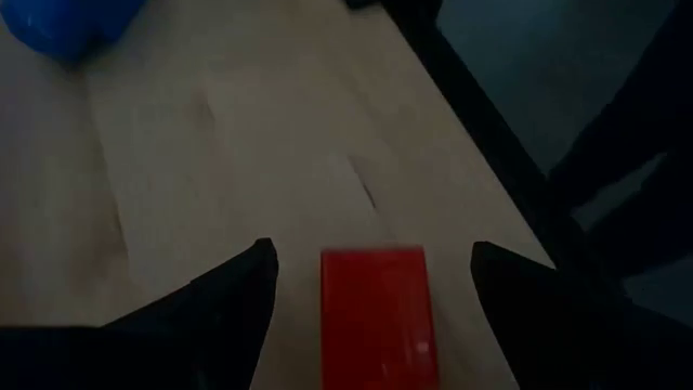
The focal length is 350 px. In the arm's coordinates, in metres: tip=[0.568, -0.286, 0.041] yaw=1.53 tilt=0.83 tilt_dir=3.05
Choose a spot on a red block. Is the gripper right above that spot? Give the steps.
Red block: at (377, 314)
Spot straight below the gripper: (381, 259)
Offset right in the image ≈ -0.002 m
Offset up in the image ≈ -0.017 m
Image right, in the arm's axes = (cos(yaw), sin(yaw)) = (cos(1.53), sin(1.53)) = (0.041, 0.999)
Image up, in the arm's axes = (-sin(yaw), cos(yaw)) = (-0.999, 0.041)
Move = offset right * image right + offset up * image up = -0.002 * (0.041, 0.999) + (-0.017) * (-0.999, 0.041) = (0.017, -0.003) m
Target = tip + move = (0.568, -0.286) + (0.017, -0.003) = (0.585, -0.289) m
Distance to move = sqrt(0.017^2 + (-0.003)^2) = 0.017 m
Lined up (within 0.02 m)? 0.017 < 0.02, so yes
